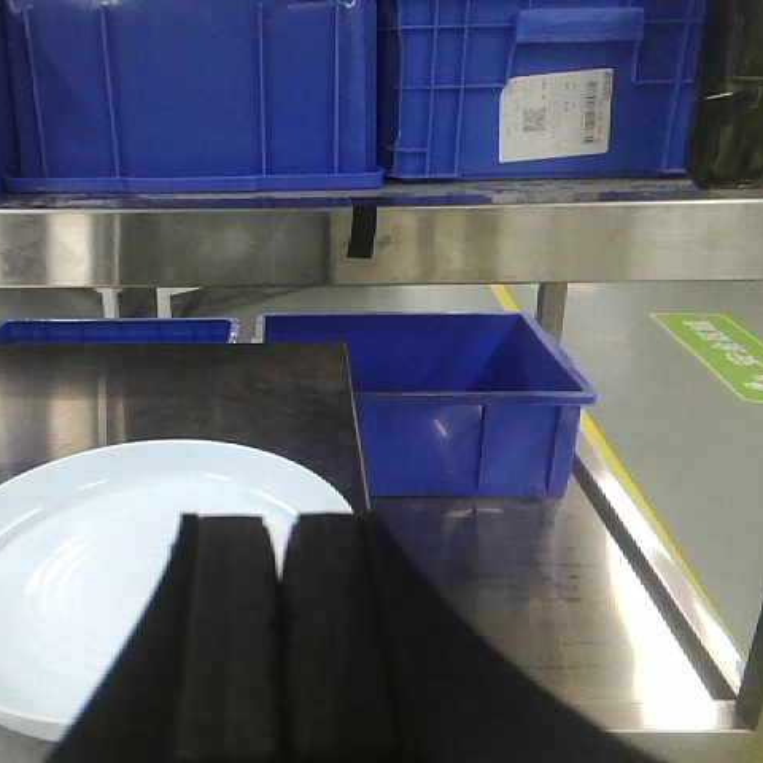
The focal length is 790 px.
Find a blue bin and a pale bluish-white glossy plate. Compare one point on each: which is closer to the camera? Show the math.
Blue bin: at (142, 94), depth ≈ 72.3 cm
Pale bluish-white glossy plate: at (29, 592), depth ≈ 34.2 cm
Comparison: 34.2 < 72.3
Answer: pale bluish-white glossy plate
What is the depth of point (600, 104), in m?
0.73
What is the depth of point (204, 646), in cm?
8.8
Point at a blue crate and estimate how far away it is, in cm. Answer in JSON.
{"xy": [471, 398], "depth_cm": 114.1}
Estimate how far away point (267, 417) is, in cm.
49.4
